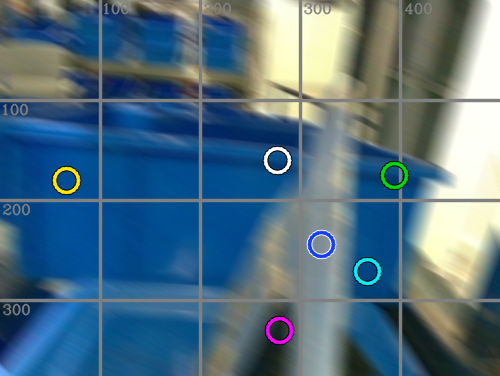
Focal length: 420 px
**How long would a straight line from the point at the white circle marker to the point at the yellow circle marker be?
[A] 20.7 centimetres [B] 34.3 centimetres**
A

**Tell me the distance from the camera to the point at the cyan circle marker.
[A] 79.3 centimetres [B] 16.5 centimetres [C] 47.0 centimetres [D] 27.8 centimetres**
C

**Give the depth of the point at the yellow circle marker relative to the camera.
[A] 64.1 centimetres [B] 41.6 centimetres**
B

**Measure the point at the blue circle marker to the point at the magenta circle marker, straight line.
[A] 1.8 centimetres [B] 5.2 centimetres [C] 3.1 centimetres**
A

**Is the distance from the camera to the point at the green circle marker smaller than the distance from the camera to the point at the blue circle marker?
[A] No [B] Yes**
A

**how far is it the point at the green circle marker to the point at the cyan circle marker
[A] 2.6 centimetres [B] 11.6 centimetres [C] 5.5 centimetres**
B

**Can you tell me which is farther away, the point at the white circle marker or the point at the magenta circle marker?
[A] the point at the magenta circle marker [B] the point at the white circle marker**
B

